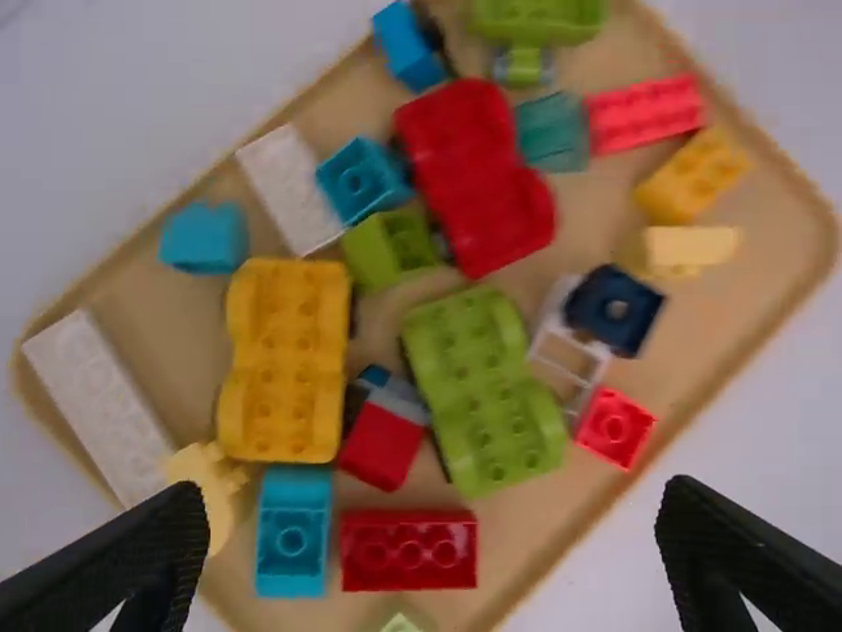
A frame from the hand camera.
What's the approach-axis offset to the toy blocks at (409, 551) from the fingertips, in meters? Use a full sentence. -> The remaining forward travel before the fingers are even with the toy blocks at (409, 551) is 0.102 m.
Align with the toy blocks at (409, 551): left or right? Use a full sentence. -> The lateral correction needed for the toy blocks at (409, 551) is to the left.
